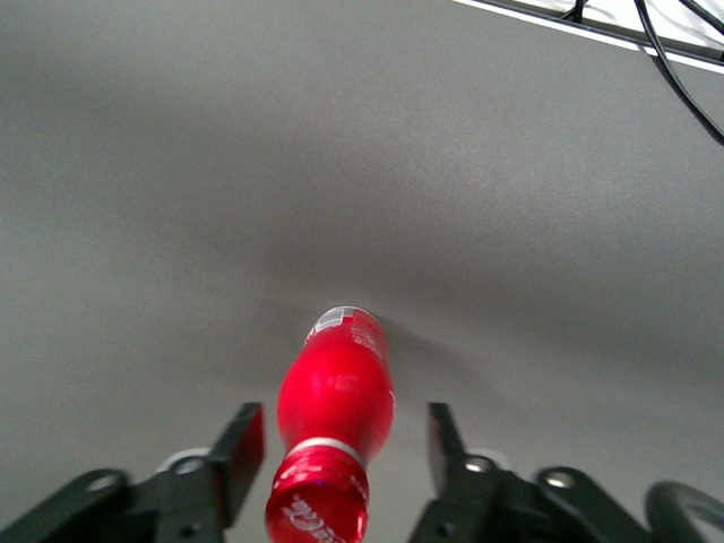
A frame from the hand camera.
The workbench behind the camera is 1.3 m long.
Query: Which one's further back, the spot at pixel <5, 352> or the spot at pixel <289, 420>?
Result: the spot at pixel <5, 352>
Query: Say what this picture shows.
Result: A red bottle with white lettering sits between the black jaws of a gripper, against a plain grey surface with black cables in the upper right corner.
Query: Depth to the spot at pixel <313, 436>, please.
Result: 13.0 cm
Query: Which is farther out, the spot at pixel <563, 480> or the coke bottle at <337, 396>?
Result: the coke bottle at <337, 396>
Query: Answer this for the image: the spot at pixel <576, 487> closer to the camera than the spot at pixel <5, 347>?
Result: yep
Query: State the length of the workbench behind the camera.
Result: The workbench behind the camera is 1.3 m long.
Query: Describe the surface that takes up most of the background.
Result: It is a plain, smooth grey surface.
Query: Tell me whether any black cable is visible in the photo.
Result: Yes, black cable is visible at the top right.
